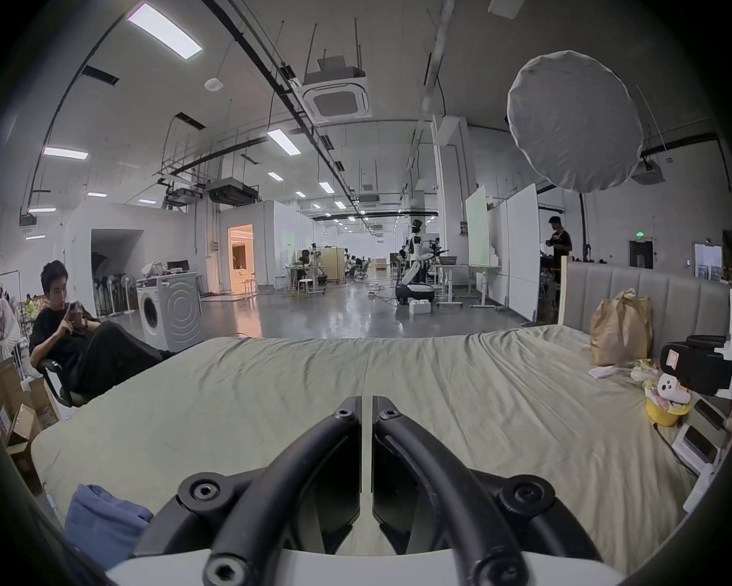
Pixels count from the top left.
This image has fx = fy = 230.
[INFO] closer: the surface at (309, 391) or the surface at (353, 223): the surface at (309, 391)
[INFO] measured depth of the surface at (206, 266): 5.96 metres
[INFO] measured depth of the surface at (465, 237): 5.40 metres
